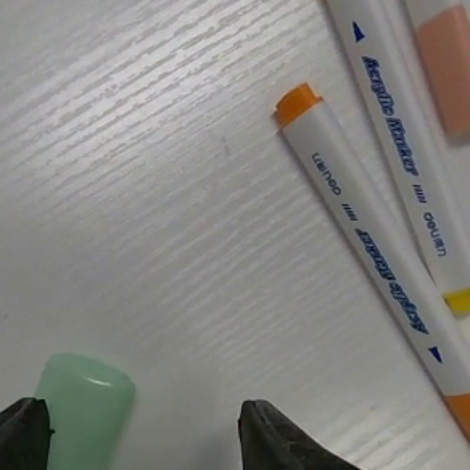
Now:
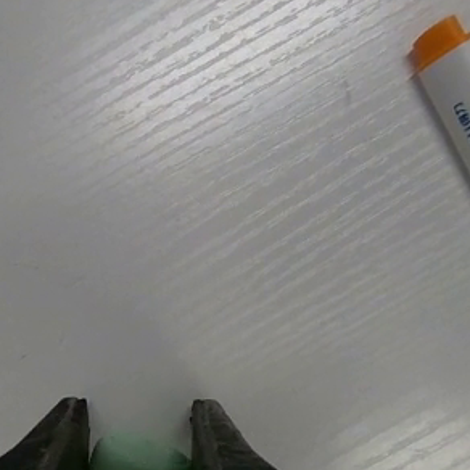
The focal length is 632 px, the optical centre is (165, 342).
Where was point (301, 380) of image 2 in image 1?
[205, 393]
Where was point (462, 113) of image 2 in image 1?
[319, 161]
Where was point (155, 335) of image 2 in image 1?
[75, 362]
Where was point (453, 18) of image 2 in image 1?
[305, 85]
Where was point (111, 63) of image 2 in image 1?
[22, 127]
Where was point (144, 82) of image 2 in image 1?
[51, 143]
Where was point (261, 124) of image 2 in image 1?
[155, 175]
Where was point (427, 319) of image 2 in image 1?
[307, 333]
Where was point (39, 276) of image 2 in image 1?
out of view
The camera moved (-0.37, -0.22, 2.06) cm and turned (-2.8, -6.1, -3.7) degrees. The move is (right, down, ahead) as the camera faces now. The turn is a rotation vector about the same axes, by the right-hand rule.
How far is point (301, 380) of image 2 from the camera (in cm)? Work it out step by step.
In image 1: (205, 393)
Lens distortion: small
Corrected for the turn = (205, 393) rotated by (2.8, 6.1, 3.7) degrees = (271, 367)
Disparity in x = 271 - 301 = -30 px
Pixels from centre = 271 - 165 = 106 px
Depth = (focal length × move right - pixels from centre × move ahead) / disparity = (632 × (-0.37) - 106 × 2.06) / (-30) = (-233.84 - 218.36) / (-30) = -452.2 / (-30) = 15.1 cm
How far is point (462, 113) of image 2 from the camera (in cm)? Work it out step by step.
In image 1: (319, 161)
Lens distortion: small
Corrected for the turn = (319, 161) rotated by (2.8, 6.1, 3.7) degrees = (409, 133)
Disparity in x = 409 - 462 = -53 px
Pixels from centre = 409 - 165 = 244 px
Depth = (focal length × move right - pixels from centre × move ahead) / disparity = (632 × (-0.37) - 244 × 2.06) / (-53) = (-233.84 - 502.64) / (-53) = -736.48 / (-53) = 13.9 cm
